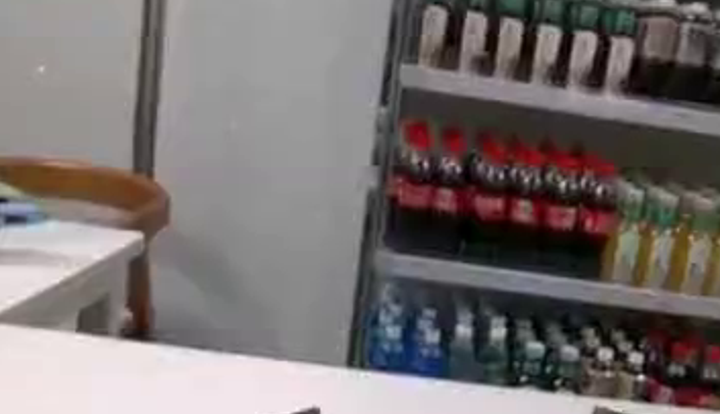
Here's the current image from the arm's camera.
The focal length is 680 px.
Could you estimate how far the spot at pixel 472,66 is from the camera? Use m. Format: JSON
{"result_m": 1.29}
What's the camera depth reading for the spot at pixel 129,127? Use m. Format: JSON
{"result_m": 1.89}
The spot at pixel 335,298 from the spot at pixel 472,66, distance? Use m. Format: JSON
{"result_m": 0.86}
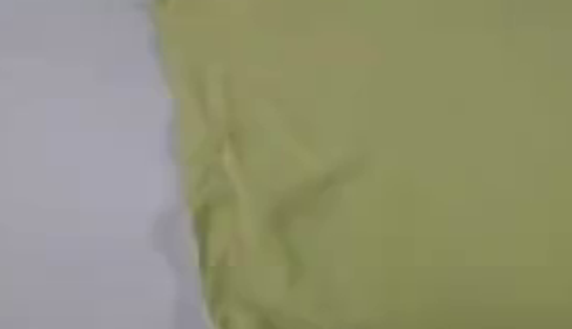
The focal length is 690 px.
Could you estimate how far the spot at pixel 566,286 is from the camera? Use m. Format: JSON
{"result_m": 0.27}
What's the camera depth reading for the spot at pixel 539,24? Use m. Format: JSON
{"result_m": 0.47}
The spot at pixel 359,110 from the spot at pixel 434,133, distance? Use m. Format: JSON
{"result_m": 0.04}
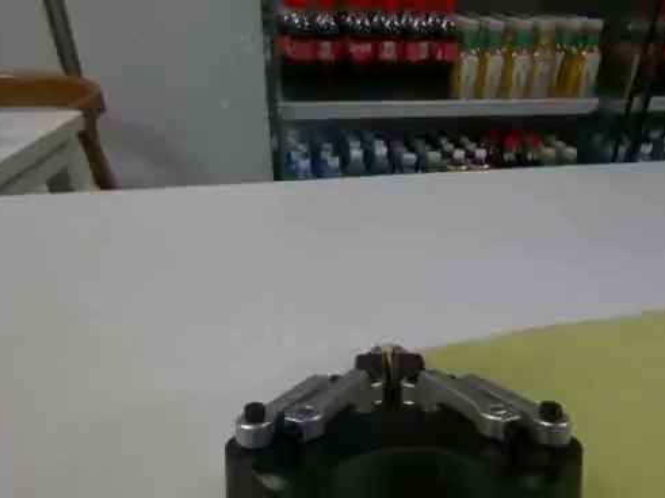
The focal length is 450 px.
Could you estimate how far the spot at pixel 75,171 is from the camera? Use m. Format: JSON
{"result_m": 0.76}
What's the camera depth reading for the spot at pixel 163,368? Use m. Format: JSON
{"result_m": 0.23}
The spot at pixel 160,462 from the spot at pixel 163,368, distance? Use m. Format: JSON
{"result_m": 0.06}
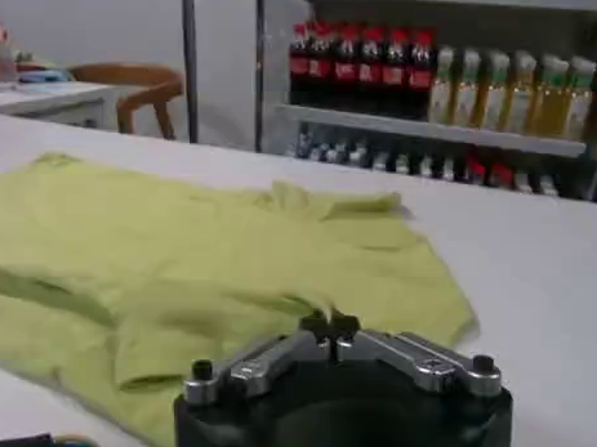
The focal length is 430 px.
Could you estimate how far the spot at pixel 70,39 is from the camera? Use m. Format: JSON
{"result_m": 2.23}
What's the camera depth reading for the spot at pixel 580,65? Use m. Format: JSON
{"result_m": 1.08}
The spot at pixel 493,90 from the spot at pixel 573,53, distance? Use m. Format: JSON
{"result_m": 0.44}
